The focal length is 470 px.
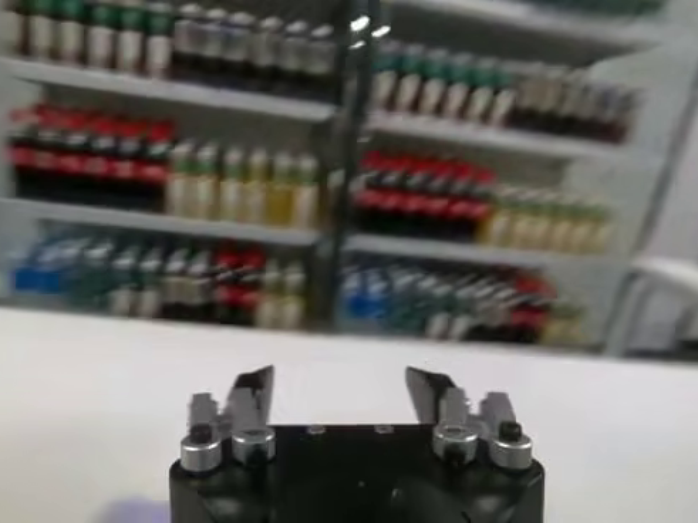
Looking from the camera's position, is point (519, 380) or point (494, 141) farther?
point (494, 141)

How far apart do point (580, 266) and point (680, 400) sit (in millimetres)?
1042

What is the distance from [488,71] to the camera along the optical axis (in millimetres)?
1395

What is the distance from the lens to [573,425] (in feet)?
1.748

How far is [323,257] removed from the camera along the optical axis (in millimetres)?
1349

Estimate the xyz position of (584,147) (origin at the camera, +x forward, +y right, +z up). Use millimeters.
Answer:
(1519, 729, 354)

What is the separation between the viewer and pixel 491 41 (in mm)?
1581

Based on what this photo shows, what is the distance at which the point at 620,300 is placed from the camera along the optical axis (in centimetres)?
151.9

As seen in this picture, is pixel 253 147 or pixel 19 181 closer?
pixel 19 181

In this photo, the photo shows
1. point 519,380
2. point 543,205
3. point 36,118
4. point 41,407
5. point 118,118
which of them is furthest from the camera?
point 543,205

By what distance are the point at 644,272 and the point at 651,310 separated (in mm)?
1372

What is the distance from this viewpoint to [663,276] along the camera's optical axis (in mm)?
1377

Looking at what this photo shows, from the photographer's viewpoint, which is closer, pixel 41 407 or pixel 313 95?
pixel 41 407

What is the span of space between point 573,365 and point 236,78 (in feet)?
3.550

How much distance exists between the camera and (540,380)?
0.618 m

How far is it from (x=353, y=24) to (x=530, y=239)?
0.867m

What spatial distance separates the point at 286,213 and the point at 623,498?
3.645ft

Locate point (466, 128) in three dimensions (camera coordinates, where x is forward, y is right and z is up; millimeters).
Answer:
(1415, 343, 389)

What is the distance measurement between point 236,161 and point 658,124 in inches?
52.06

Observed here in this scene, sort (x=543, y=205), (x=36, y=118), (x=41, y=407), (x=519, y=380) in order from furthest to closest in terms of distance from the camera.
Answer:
(x=543, y=205)
(x=36, y=118)
(x=519, y=380)
(x=41, y=407)

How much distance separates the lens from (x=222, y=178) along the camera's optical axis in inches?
52.59

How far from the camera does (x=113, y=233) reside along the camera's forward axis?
147.6cm

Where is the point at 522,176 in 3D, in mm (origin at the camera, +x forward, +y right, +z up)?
(1868, 663, 324)
